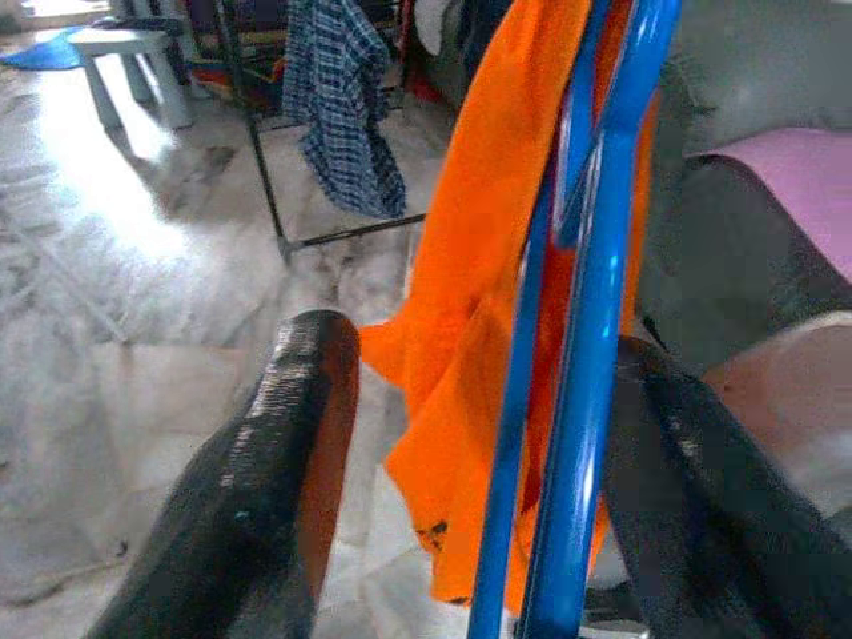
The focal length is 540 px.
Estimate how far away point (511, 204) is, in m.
0.172
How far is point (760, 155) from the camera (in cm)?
77.6
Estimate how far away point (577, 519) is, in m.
0.071
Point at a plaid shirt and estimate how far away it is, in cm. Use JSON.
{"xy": [341, 99], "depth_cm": 72.0}
